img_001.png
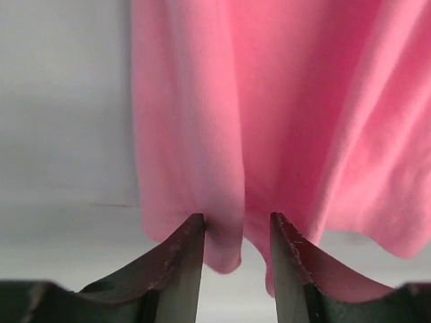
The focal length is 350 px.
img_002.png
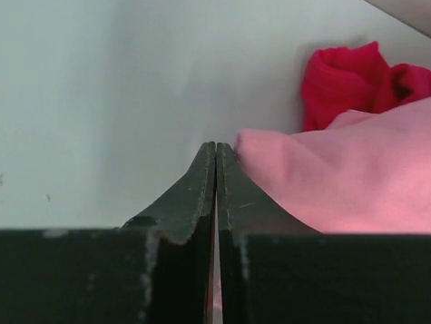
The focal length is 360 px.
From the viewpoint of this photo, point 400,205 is 0.184 meters away.
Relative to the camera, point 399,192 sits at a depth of 0.184 meters.
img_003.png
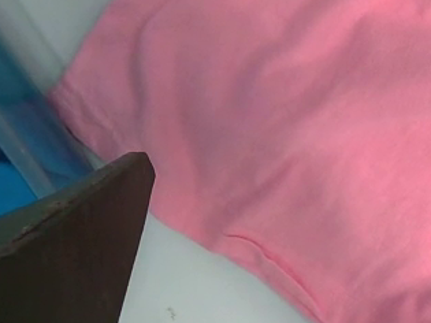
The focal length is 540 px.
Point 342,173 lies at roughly 0.272 meters from the camera.
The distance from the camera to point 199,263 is 0.318 meters.
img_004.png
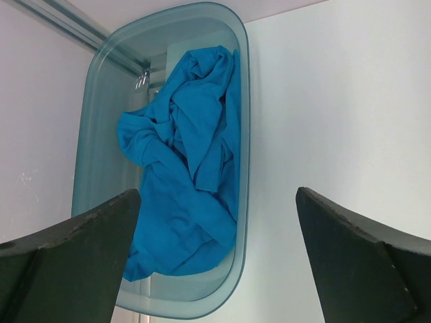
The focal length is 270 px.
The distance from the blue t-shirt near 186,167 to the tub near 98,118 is 0.165 meters.
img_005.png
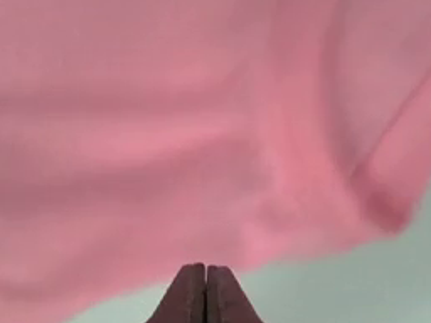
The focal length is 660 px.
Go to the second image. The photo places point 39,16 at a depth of 0.154 meters.
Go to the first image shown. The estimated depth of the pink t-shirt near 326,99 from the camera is 0.136 meters.
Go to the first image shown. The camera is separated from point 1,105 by 0.135 meters.
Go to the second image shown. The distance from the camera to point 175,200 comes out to 0.093 meters.
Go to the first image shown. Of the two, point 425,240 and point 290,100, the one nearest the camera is point 290,100.
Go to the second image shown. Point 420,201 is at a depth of 0.188 meters.
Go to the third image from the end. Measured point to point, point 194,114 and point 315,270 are 0.107 meters apart.
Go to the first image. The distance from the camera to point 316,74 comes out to 0.133 meters.
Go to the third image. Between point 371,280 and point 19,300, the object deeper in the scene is point 371,280.
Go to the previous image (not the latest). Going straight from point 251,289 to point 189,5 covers 0.357 meters.
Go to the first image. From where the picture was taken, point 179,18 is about 0.111 meters away.
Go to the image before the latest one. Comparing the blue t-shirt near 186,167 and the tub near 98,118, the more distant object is the tub.
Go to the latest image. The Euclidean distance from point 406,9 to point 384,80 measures 0.024 meters.
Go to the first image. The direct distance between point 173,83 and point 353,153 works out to 0.087 meters.
